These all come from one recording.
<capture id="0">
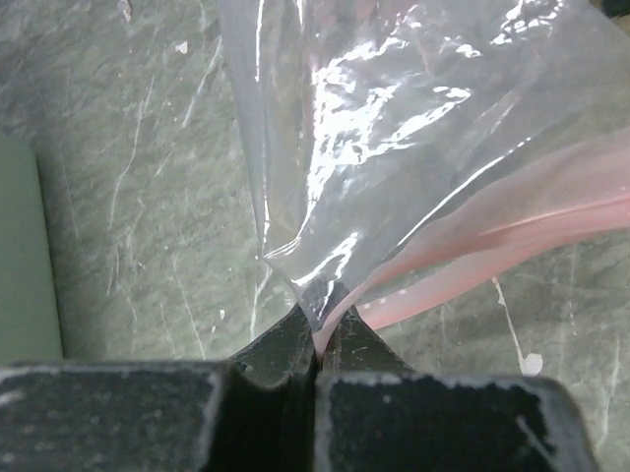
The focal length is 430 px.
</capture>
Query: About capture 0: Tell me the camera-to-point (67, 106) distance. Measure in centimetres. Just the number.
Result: 39.5
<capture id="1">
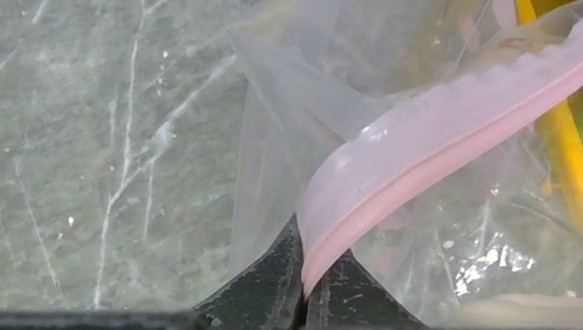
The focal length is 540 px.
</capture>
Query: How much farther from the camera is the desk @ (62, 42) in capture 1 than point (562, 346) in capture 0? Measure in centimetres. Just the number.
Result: 18.1
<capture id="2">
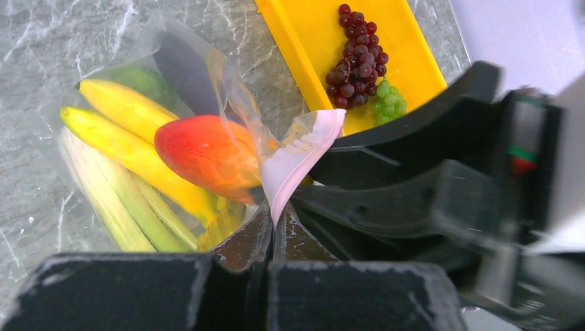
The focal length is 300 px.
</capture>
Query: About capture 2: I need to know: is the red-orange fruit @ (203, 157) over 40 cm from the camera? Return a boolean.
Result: false
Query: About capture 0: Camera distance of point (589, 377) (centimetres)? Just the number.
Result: 23.7
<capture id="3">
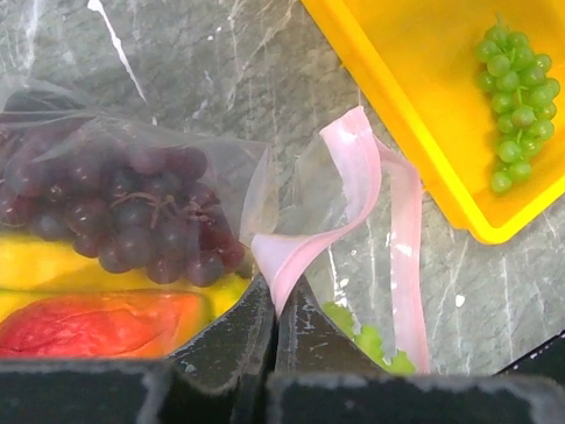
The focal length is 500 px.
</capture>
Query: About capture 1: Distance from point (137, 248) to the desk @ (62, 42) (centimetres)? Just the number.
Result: 16.7
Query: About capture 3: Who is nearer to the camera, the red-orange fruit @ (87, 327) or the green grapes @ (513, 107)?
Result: red-orange fruit
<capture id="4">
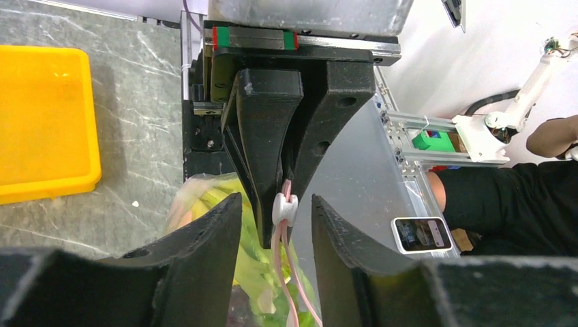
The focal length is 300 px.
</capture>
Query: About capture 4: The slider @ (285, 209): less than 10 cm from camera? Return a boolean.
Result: false
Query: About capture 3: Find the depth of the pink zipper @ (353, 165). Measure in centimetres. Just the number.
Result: 16.7
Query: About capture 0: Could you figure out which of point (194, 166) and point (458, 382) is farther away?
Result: point (194, 166)
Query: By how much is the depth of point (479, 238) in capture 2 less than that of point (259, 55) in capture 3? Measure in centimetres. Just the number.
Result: 34.4
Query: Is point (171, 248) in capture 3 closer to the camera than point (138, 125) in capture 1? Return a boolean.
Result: true
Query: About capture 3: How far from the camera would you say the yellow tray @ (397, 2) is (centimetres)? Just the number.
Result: 44.5
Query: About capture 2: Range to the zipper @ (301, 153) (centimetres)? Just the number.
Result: 14.8
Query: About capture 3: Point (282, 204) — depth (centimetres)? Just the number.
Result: 40.8
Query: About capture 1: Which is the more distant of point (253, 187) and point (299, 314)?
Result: point (253, 187)
